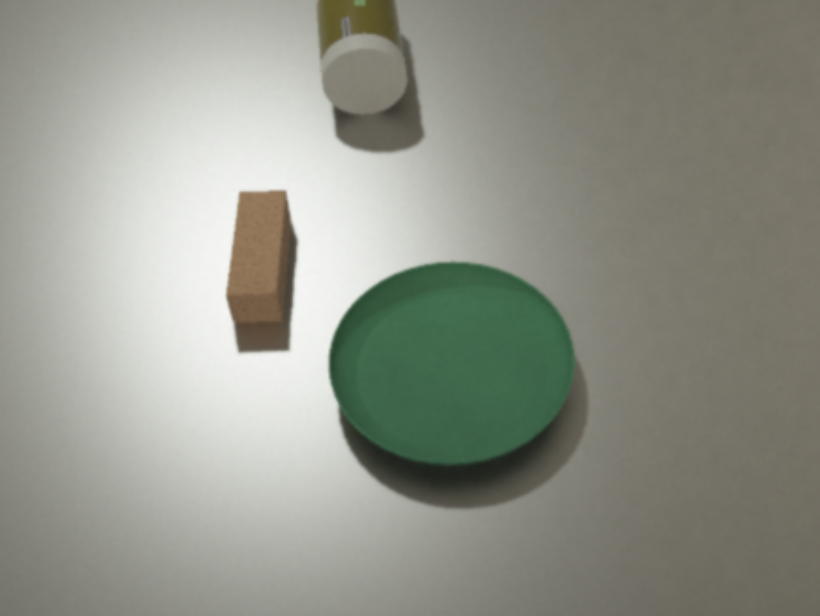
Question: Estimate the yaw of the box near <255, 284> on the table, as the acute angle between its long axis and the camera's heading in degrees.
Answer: 3

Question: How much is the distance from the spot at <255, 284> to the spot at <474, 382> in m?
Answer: 0.134

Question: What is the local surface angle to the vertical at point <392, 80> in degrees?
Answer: 0

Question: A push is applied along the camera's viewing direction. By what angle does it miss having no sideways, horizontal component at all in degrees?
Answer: 38

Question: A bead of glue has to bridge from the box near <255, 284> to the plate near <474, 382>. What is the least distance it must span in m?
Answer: 0.037

